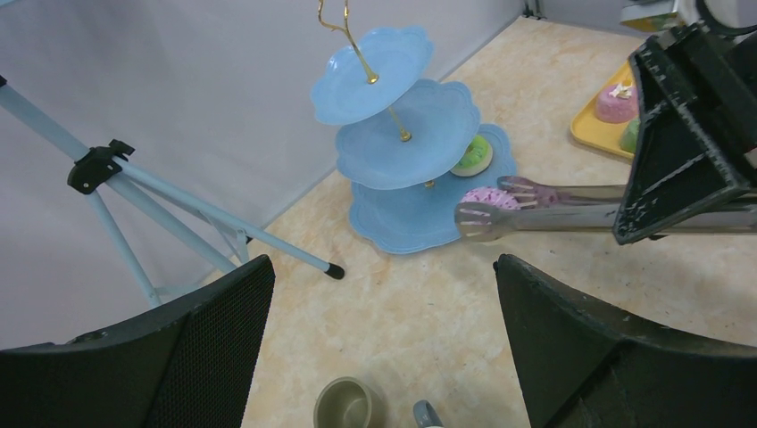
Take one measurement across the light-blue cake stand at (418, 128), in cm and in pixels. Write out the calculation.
Actual size ≈ 19.6 cm
Edge pixels: (352, 181), (468, 89)
Size in pixels = sqrt((468 - 352)^2 + (181 - 89)^2) = 148 px
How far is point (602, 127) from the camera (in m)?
0.52
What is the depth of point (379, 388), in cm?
44.0
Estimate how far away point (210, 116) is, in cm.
59.8
